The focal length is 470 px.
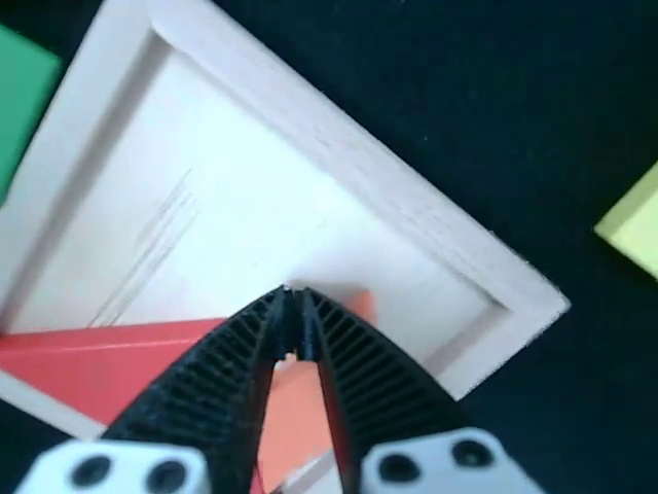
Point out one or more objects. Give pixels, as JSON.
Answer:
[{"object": "red triangle", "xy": [93, 349]}]

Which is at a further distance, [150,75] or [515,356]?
[515,356]

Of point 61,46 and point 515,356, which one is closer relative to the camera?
point 61,46

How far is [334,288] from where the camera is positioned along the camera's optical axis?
0.133 metres

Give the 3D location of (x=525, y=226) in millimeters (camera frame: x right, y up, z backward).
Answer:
(54, 3, -126)

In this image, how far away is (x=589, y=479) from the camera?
0.164 m

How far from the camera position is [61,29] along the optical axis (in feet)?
0.349

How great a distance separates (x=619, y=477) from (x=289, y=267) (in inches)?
5.54

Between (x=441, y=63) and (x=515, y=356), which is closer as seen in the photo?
(x=441, y=63)

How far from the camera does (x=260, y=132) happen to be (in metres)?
0.115

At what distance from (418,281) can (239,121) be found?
0.213ft

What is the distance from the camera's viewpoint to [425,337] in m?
0.139

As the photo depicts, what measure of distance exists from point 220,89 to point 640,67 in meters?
0.099

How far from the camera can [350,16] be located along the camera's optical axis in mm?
107

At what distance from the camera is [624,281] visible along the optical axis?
0.131m

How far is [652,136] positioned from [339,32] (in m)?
0.081

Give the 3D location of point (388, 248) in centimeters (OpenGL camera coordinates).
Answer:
(1.8, -0.3, -12.8)

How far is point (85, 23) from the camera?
0.354 ft
